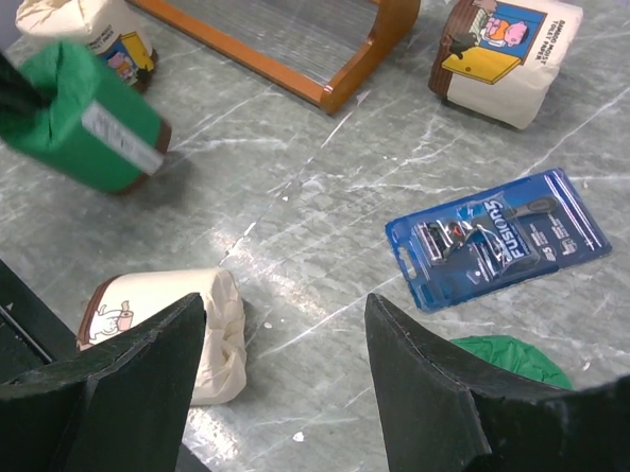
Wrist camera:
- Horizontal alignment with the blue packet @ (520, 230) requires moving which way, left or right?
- right
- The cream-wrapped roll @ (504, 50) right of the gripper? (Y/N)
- Y
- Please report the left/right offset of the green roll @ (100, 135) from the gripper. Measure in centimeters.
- left by 17.1 cm
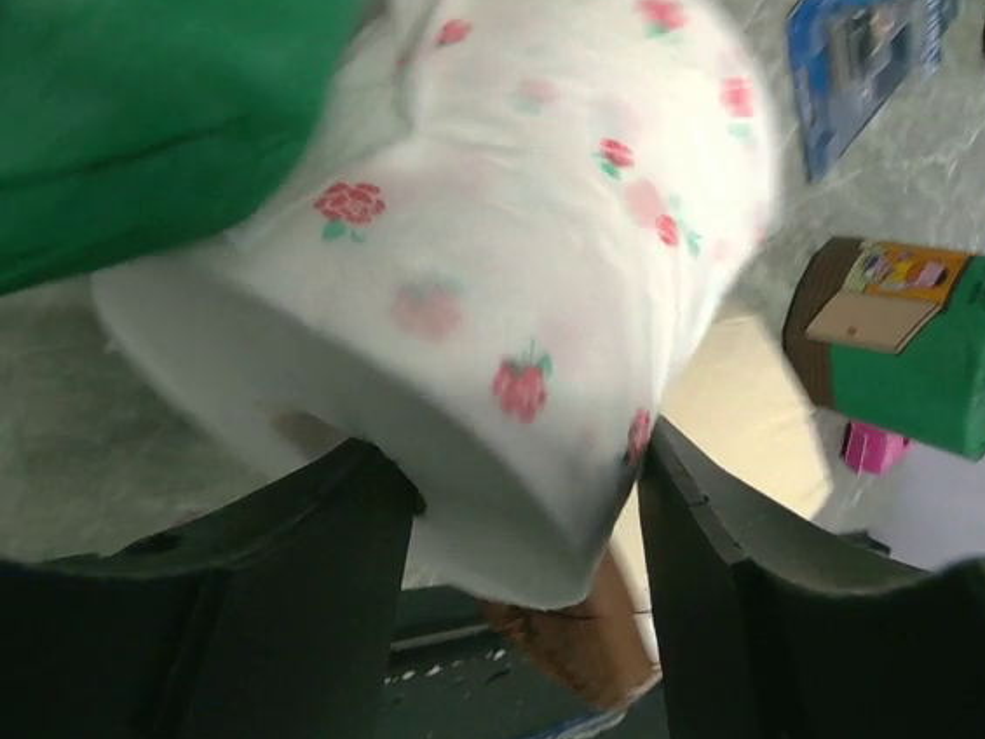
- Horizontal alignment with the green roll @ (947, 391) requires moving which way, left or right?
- right
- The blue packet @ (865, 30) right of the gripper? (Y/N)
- Y
